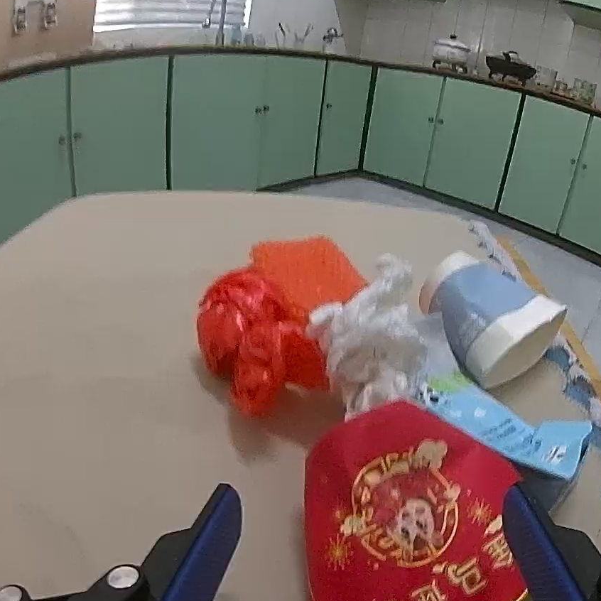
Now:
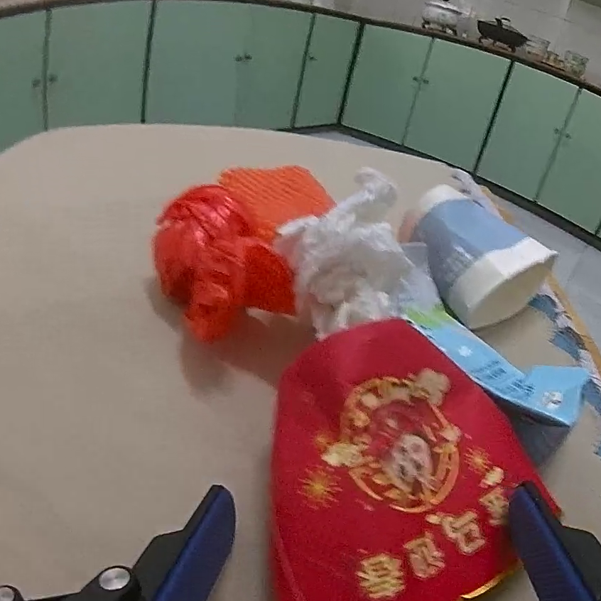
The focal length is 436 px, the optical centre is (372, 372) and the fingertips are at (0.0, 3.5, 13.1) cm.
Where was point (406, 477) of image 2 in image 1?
[409, 538]
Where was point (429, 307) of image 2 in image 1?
[448, 373]
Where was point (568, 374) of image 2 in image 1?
[572, 428]
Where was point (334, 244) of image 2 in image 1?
[357, 334]
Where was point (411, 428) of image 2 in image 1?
[414, 494]
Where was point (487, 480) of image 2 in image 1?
[489, 529]
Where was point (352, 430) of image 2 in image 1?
[359, 504]
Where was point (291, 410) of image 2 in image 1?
[314, 490]
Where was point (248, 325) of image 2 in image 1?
[288, 398]
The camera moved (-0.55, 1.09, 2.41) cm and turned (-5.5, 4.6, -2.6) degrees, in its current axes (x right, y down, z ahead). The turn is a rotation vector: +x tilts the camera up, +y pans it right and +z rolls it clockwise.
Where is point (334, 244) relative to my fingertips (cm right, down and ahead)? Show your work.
In image 1: (357, 334)
Lens distortion: too large to triangulate
Depth by eye ≈ 14.1 cm
Right of the camera ≈ -1.3 cm
Down from the camera ≈ -4.3 cm
From the fingertips = (right, down, depth) - fingertips = (-1.3, -4.3, 14.1) - (0.0, 3.5, 13.1) = (-1.3, -7.8, 1.0) cm
Between the fingers? no
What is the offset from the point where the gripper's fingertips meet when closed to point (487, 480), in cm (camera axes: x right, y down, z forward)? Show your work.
In image 1: (489, 529)
Lens distortion: too large to triangulate
Depth by eye ≈ 11.4 cm
Right of the camera ≈ 3.2 cm
Down from the camera ≈ 3.0 cm
From the fingertips = (right, down, depth) - fingertips = (3.2, 3.0, 11.4) - (0.0, 3.5, 13.1) = (3.2, -0.5, -1.7) cm
Between the fingers? maybe
